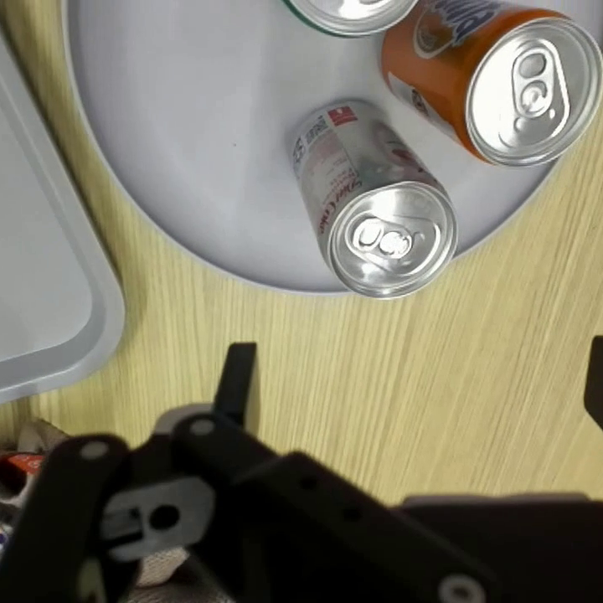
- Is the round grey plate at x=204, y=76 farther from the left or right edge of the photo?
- right
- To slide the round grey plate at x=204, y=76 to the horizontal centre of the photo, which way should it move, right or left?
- right
